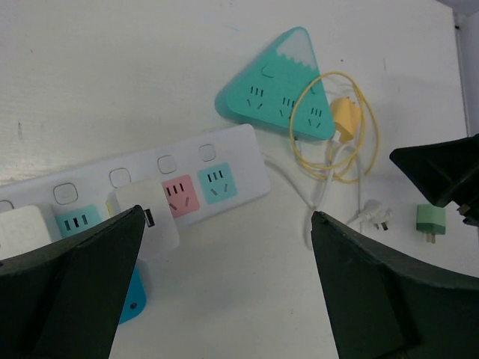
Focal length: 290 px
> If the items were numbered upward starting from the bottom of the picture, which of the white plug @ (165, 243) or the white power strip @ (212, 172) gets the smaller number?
the white plug
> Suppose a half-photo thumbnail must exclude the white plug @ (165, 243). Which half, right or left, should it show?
right
